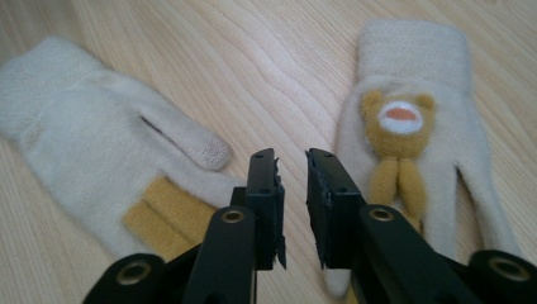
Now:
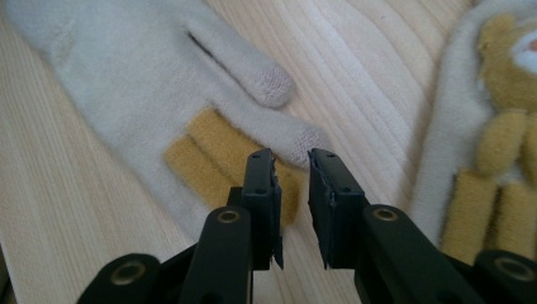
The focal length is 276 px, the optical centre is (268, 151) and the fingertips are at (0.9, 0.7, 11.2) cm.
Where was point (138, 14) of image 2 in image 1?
[99, 107]
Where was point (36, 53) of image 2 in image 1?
[5, 141]
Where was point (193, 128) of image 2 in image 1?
[147, 194]
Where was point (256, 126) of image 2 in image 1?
[200, 186]
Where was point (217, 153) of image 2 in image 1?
[168, 213]
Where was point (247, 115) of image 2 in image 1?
[192, 179]
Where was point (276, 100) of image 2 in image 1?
[215, 164]
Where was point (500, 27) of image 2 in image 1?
[373, 99]
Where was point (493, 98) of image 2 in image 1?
[374, 149]
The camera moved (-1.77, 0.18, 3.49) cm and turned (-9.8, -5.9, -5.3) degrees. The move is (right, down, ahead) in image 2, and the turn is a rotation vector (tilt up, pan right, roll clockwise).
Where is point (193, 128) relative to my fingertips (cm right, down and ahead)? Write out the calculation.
In image 1: (147, 194)
Lens distortion: small, but the parallax is too slight for a reliable depth
Depth by eye ≈ 13.9 cm
Right of the camera = (x - centre x) · depth / focal length = (193 - 268) · 13.9 / 276 = -3.8 cm
Down from the camera = (y - centre y) · depth / focal length = (128 - 151) · 13.9 / 276 = -1.2 cm
Offset = (right, down, depth) - fingertips = (-3.8, -1.2, 13.9) - (0.9, 0.7, 11.2) = (-4.7, -1.9, 2.7) cm
Would the fingertips close on that exact spot? no
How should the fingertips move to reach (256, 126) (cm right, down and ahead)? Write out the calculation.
In image 1: (200, 186)
Lens distortion: small
With the camera's turn undone = (200, 186) rotated by (9.8, 5.9, 5.3) degrees = (229, 133)
Shift in x = 229 - 256 = -27 px
Pixels from centre = 229 - 268 = -39 px
Depth = (focal length · move right - pixels from centre · move ahead) / shift = (276 · (-1.77) - (-39) · 3.49) / (-27) = (-488.52 - (-136.11)) / (-27) = -352.41 / (-27) = 13.1 cm
Right of the camera = (x - centre x) · depth / focal length = (256 - 268) · 13.1 / 276 = -0.6 cm
Down from the camera = (y - centre y) · depth / focal length = (126 - 151) · 13.1 / 276 = -1.2 cm
Offset = (right, down, depth) - fingertips = (-0.6, -1.2, 13.1) - (0.9, 0.7, 11.2) = (-1.5, -1.9, 1.9) cm
Would the fingertips close on that exact spot? no
